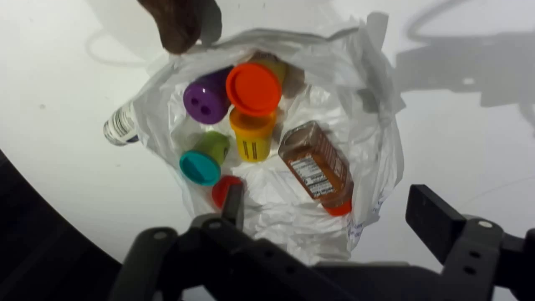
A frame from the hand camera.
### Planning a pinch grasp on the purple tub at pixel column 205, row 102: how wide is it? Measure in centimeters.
Approximately 4.3 cm.

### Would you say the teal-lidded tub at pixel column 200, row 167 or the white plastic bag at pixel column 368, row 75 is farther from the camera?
The teal-lidded tub lies farther out.

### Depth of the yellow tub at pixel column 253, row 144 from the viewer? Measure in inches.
The depth is 13.1 in.

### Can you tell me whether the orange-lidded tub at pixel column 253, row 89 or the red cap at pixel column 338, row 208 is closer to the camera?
The orange-lidded tub is in front.

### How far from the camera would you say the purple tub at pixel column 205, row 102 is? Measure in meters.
It's 0.296 m away.

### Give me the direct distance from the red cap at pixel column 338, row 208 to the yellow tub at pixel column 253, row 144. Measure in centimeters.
Around 12.5 cm.

